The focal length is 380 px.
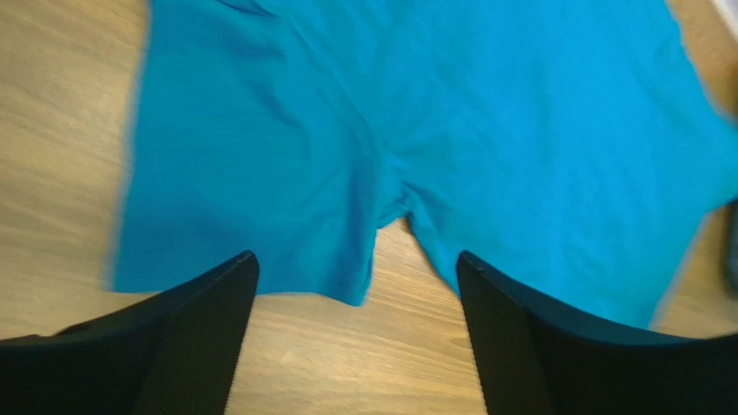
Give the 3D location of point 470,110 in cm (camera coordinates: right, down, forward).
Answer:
(8.0, -8.2, 30.2)

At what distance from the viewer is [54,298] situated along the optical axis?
0.181m

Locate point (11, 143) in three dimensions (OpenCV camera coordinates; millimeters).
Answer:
(-167, -32, 172)

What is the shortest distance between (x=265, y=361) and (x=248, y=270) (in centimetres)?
12.0

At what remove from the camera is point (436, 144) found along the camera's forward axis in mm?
287

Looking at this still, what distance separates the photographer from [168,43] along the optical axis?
19.9 cm

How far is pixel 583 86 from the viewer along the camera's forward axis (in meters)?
0.372

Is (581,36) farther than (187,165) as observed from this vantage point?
Yes

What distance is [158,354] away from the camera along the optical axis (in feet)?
0.265

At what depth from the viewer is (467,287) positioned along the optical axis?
0.440 feet

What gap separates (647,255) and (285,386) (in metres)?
0.436

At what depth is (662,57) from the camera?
0.442 meters

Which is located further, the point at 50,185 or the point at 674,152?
the point at 674,152

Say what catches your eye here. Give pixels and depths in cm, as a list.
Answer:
- t-shirt (485,130): 31.1 cm

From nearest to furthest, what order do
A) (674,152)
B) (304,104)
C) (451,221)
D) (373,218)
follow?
(304,104)
(373,218)
(451,221)
(674,152)

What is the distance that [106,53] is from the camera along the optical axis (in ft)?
0.615

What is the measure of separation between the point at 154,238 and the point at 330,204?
0.103 m

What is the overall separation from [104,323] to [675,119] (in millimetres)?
597
